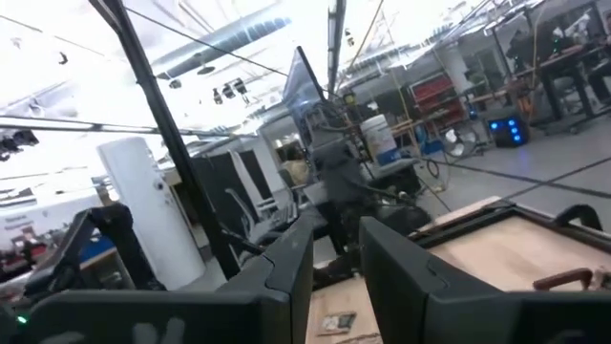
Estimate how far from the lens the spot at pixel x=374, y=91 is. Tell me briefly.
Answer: Close to 5.19 metres.
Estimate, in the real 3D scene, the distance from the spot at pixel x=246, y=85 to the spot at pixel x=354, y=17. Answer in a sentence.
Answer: They're about 2.02 metres apart.
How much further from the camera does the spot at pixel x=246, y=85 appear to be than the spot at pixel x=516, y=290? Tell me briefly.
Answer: Close to 4.65 metres.
